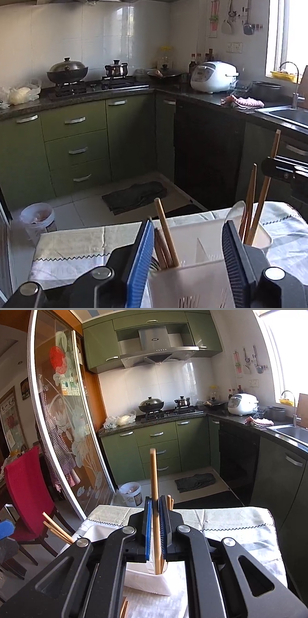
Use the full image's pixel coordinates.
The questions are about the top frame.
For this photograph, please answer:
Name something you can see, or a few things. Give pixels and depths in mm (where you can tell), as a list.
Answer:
- long wooden chopstick (166, 237)
- white slotted plastic utensil caddy (193, 300): 249 mm
- green kitchen cabinets (74, 146): 1675 mm

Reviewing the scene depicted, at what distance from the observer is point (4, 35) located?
155.3 cm

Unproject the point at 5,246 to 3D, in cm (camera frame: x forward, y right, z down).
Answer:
(122.9, -94.2, 54.4)

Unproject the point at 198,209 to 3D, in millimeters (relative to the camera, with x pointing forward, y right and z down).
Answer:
(1659, 310, 391)

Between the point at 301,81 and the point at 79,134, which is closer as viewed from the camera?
the point at 301,81

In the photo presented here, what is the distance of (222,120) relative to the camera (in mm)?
1253

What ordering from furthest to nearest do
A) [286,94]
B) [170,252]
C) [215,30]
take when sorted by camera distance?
[215,30]
[286,94]
[170,252]

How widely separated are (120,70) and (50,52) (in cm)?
64.9

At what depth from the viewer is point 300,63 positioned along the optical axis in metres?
1.375

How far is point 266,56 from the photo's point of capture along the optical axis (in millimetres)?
1506

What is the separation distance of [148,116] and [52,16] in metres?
1.222

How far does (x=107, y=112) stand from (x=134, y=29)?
97.0 centimetres

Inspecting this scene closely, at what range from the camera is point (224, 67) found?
1.542 m

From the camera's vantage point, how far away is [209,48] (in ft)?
5.989

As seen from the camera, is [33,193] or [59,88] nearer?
[33,193]

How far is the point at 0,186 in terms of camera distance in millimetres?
1479

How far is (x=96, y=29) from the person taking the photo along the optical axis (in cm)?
192.4

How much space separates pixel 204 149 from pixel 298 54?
0.962 metres
